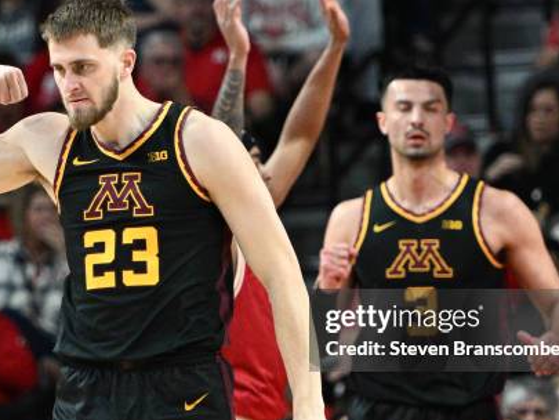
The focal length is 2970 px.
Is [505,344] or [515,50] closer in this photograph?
[505,344]

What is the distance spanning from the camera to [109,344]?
8772mm

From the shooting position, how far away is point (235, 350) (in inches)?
438

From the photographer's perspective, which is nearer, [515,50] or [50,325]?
[50,325]

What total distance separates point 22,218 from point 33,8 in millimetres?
3648

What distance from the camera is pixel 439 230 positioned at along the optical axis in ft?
38.7

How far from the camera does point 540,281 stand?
11.6m

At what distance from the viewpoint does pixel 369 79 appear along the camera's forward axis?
2004 centimetres

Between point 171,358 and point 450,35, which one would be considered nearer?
point 171,358

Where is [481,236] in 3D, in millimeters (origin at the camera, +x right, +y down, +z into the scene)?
(793, 106, 11700)

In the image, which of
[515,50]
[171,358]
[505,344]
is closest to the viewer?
[171,358]

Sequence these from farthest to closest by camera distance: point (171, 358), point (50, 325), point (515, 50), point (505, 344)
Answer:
point (515, 50)
point (50, 325)
point (505, 344)
point (171, 358)

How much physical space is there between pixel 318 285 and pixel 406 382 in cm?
51

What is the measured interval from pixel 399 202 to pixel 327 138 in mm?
6933

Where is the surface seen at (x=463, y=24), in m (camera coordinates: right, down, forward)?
(1.28, -1.29, 20.68)

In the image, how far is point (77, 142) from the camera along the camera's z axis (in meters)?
9.04

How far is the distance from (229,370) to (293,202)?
9.81 m

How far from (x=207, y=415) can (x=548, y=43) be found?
1091cm

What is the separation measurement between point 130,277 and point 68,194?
38cm

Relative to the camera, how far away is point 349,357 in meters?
11.7

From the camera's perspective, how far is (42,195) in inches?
687

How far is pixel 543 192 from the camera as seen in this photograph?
56.8 ft

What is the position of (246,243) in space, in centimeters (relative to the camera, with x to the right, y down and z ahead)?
(-10, 10, 869)
